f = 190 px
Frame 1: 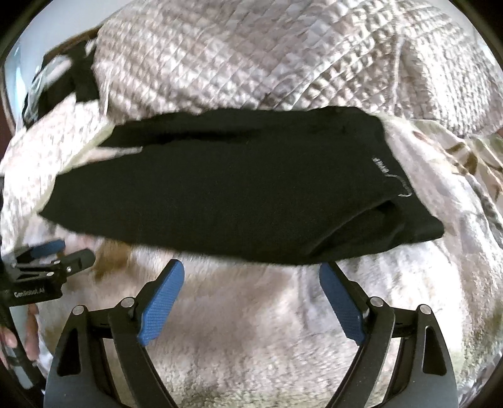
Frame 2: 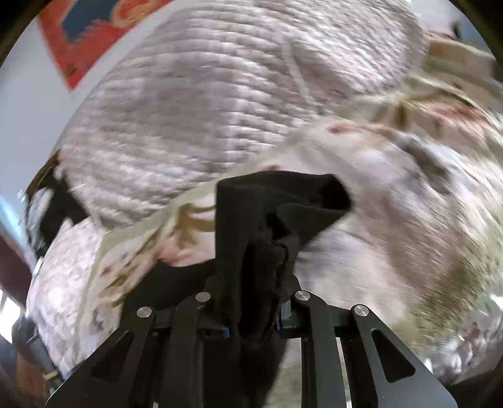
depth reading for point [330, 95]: 42.5cm
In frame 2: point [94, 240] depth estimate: 50.6cm
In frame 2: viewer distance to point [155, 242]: 40.1cm
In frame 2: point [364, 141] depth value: 28.0cm
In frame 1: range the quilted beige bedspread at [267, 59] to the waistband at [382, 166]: 32.5cm
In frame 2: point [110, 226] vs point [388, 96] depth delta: 24.3cm
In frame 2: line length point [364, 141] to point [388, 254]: 21.4cm
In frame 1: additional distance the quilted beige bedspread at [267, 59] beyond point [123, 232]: 16.2cm
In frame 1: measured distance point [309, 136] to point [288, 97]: 18.7cm
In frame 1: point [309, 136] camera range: 24.3cm
